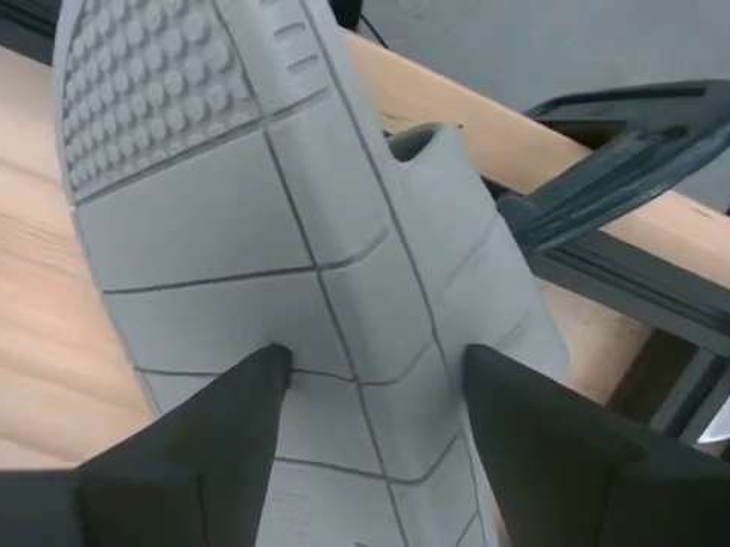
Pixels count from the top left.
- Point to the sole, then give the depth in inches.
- column 303, row 260, 3.6 in
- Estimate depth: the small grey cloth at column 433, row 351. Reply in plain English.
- This photo doesn't show any small grey cloth.
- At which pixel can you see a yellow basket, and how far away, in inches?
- The camera can't see the yellow basket from here.
